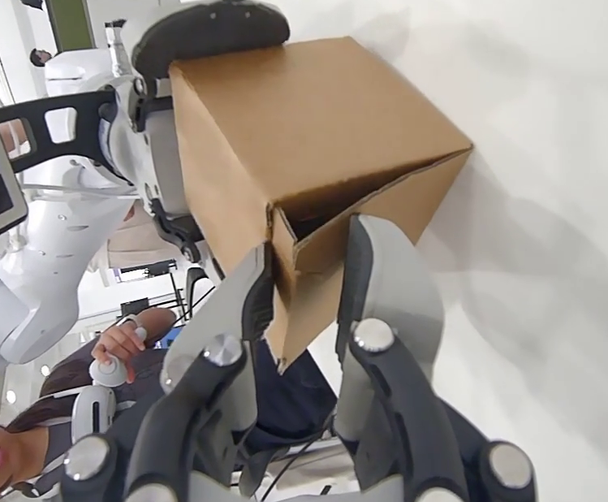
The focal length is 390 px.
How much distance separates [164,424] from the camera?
7.0cm

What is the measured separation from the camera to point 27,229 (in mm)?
350

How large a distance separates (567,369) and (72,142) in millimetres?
246

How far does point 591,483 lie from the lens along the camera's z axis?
119 mm

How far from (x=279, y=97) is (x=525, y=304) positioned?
0.112 m

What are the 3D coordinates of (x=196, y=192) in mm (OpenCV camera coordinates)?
(-47, -25, 166)

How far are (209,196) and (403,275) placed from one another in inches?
3.54

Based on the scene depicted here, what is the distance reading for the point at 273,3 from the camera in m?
0.248

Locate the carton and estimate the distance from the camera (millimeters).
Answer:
[300, 136], 122 millimeters

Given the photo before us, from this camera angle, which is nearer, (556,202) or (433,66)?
(556,202)

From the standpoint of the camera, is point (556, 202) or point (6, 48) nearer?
point (556, 202)

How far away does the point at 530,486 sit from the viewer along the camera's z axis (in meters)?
0.063

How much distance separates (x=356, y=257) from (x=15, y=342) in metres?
0.487

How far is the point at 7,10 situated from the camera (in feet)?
17.098

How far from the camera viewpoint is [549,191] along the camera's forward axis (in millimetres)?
110

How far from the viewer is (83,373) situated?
83.7 cm

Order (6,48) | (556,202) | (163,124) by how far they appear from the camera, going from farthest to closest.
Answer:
(6,48) → (163,124) → (556,202)

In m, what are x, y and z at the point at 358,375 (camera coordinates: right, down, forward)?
(0.011, 0.027, 0.082)
